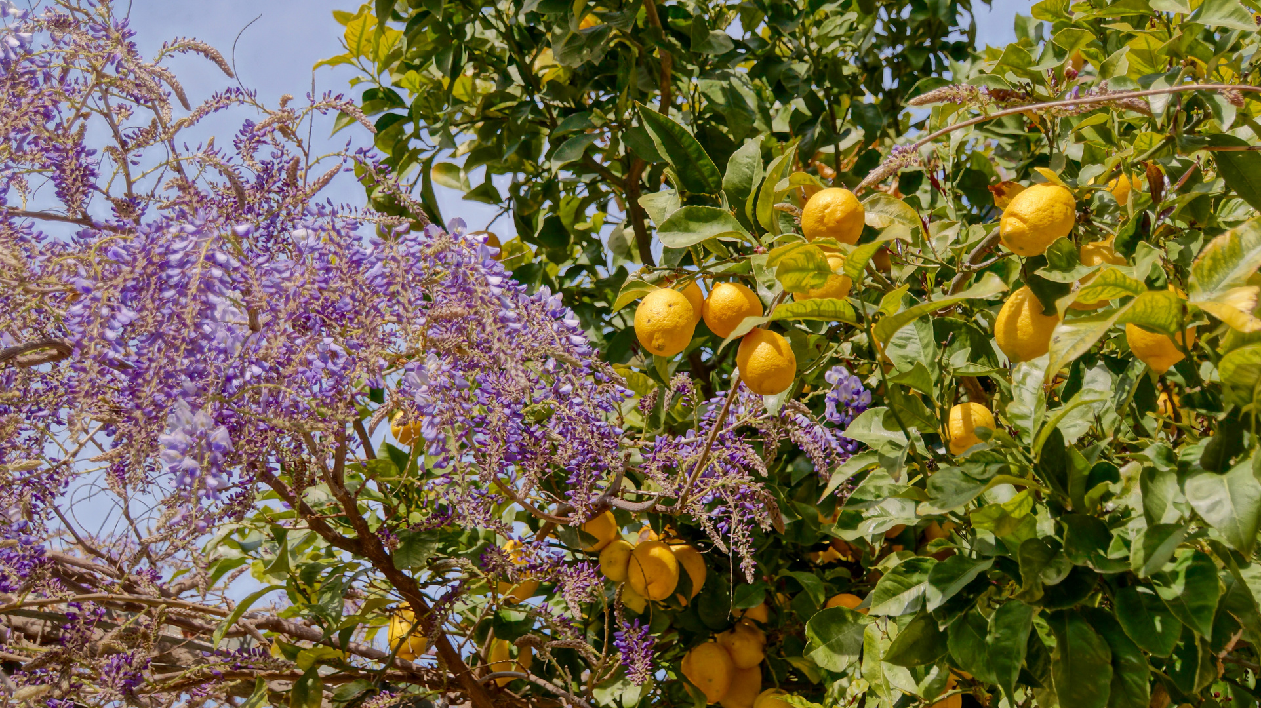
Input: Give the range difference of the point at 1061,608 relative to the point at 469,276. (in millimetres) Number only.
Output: -163
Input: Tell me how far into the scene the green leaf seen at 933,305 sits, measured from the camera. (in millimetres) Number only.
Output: 1066
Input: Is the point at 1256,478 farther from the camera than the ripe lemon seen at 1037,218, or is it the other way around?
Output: ripe lemon seen at 1037,218
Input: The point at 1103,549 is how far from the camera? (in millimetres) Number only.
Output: 1080
